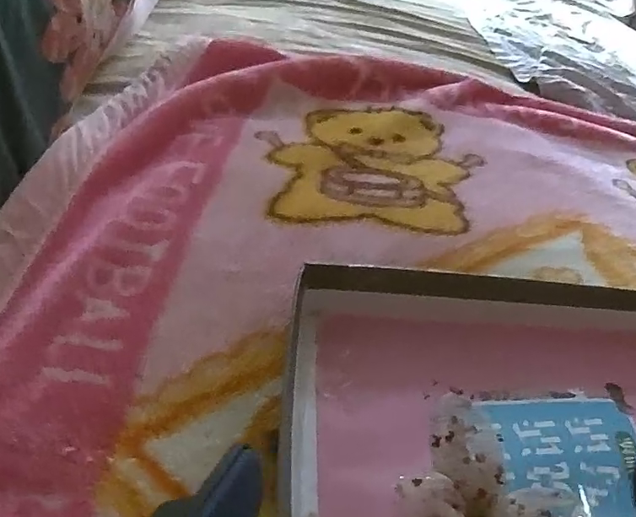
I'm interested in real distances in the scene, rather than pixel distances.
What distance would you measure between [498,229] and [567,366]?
141 millimetres

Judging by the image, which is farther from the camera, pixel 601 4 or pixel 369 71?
pixel 601 4

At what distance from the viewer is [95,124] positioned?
42.4 centimetres

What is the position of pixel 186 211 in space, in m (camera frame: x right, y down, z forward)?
(-0.100, -0.037, 0.386)

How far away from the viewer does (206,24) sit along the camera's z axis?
774mm

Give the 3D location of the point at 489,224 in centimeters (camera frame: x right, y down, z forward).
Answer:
(13.7, -2.9, 40.4)

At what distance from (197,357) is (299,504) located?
108 mm

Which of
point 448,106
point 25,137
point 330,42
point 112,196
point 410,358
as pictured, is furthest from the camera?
point 330,42

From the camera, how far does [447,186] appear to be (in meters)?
0.444

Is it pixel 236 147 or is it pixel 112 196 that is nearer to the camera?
pixel 112 196

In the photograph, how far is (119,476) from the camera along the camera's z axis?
0.756 feet

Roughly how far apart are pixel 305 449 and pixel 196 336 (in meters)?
0.098

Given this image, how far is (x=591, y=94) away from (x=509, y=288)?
0.526 metres

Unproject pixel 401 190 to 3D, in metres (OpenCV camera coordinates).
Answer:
(0.069, -0.058, 0.433)

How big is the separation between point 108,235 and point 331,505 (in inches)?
9.68

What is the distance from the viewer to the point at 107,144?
423mm

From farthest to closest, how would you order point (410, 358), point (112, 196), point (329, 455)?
point (112, 196), point (410, 358), point (329, 455)

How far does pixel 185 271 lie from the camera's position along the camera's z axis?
341 millimetres

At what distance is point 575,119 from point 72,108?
1.826 feet

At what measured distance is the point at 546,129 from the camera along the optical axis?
0.566 metres

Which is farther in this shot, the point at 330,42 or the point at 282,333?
the point at 330,42

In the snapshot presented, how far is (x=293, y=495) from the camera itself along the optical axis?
8.23 inches

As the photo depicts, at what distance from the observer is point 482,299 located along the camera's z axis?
0.309 m
